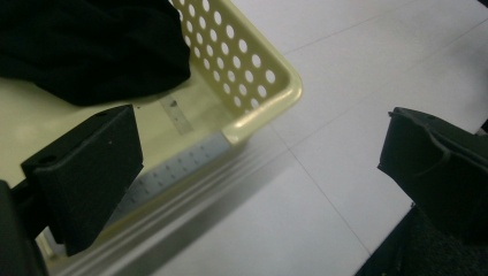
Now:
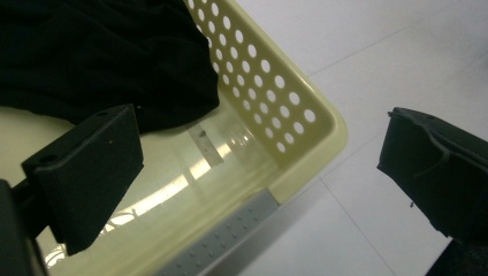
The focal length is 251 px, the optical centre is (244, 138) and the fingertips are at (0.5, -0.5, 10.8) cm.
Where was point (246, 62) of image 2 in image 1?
[214, 31]
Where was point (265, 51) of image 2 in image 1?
[229, 16]
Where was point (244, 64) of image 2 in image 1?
[212, 33]
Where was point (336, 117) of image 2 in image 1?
[294, 76]
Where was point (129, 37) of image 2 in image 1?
[99, 5]
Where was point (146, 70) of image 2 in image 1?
[116, 38]
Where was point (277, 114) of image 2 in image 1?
[243, 80]
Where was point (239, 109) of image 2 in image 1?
[210, 81]
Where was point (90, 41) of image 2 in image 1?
[59, 6]
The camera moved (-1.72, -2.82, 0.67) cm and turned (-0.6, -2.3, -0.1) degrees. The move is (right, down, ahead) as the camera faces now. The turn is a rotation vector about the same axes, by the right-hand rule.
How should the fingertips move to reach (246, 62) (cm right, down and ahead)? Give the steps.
In image 1: (214, 31)
Lens distortion: small
Corrected for the turn = (214, 31) rotated by (0.6, 2.3, 0.1) degrees = (224, 28)
Disparity in y = 28 − 62 = -34 px
Pixels from centre = 28 − 138 = -110 px
Depth = (focal length × move down − pixels from centre × move ahead) ÷ disparity = (251 × (-2.82) − (-110) × 0.67) ÷ (-34) = (-707.82 − (-73.7)) ÷ (-34) = -634.12 ÷ (-34) = 18.7 cm
Right of the camera = (x − centre x) × depth ÷ focal length = (246 − 244) × 18.7 ÷ 251 = 0.1 cm
Down from the camera = (y − centre y) × depth ÷ focal length = (62 − 138) × 18.7 ÷ 251 = -5.7 cm
From the fingertips = (right, down, depth) − fingertips = (0.1, -5.7, 18.7) − (0.5, -0.5, 10.8) = (-0.4, -5.2, 7.9) cm
Between the fingers? no
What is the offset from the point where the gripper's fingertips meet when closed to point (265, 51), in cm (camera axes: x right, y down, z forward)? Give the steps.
In image 1: (229, 16)
Lens distortion: small
Corrected for the turn = (229, 16) rotated by (0.6, 2.3, 0.1) degrees = (239, 13)
Disparity in y = 13 − 51 = -38 px
Pixels from centre = 13 − 138 = -125 px
Depth = (focal length × move down − pixels from centre × move ahead) ÷ disparity = (251 × (-2.82) − (-125) × 0.67) ÷ (-38) = (-707.82 − (-83.75)) ÷ (-38) = -624.07 ÷ (-38) = 16.4 cm
Right of the camera = (x − centre x) × depth ÷ focal length = (265 − 244) × 16.4 ÷ 251 = 1.4 cm
Down from the camera = (y − centre y) × depth ÷ focal length = (51 − 138) × 16.4 ÷ 251 = -5.7 cm
From the fingertips = (right, down, depth) − fingertips = (1.4, -5.7, 16.4) − (0.5, -0.5, 10.8) = (0.9, -5.2, 5.6) cm
Between the fingers? no
